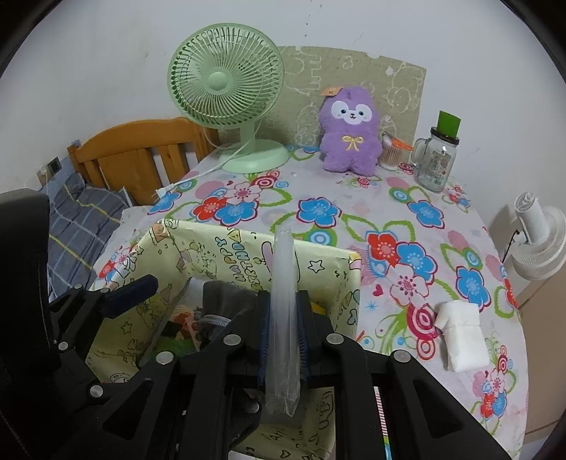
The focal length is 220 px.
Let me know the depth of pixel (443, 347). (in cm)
Approx. 18.3 cm.

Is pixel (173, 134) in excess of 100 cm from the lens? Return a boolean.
False

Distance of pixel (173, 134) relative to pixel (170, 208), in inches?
Approx. 14.1 in.

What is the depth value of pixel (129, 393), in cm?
Approx. 4.4 cm.

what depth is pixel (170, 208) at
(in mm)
Approx. 382 mm.

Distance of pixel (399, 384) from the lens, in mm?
Approx. 52 mm.

